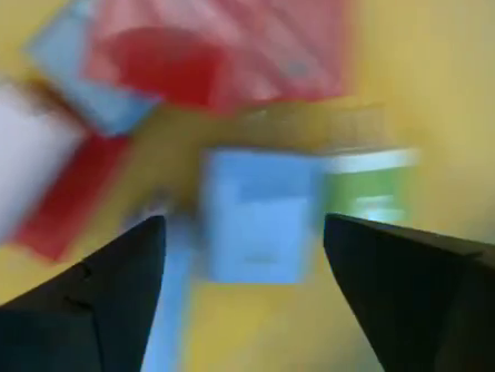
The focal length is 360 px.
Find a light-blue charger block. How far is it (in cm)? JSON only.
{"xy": [263, 186], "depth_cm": 14.0}
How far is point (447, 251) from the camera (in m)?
0.067
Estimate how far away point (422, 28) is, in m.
0.163
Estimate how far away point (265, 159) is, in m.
0.137
